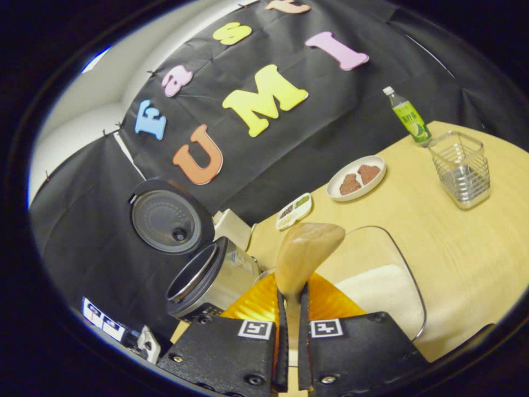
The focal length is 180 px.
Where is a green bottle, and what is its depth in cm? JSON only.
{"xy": [407, 116], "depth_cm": 35.0}
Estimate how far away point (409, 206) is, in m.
0.30
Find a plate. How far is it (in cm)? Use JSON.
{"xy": [356, 177], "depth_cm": 55.8}
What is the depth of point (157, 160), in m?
0.89
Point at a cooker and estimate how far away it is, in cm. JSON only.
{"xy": [206, 281], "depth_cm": 24.8}
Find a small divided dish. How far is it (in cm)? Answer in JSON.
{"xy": [294, 210], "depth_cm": 65.9}
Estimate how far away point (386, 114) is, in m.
0.59
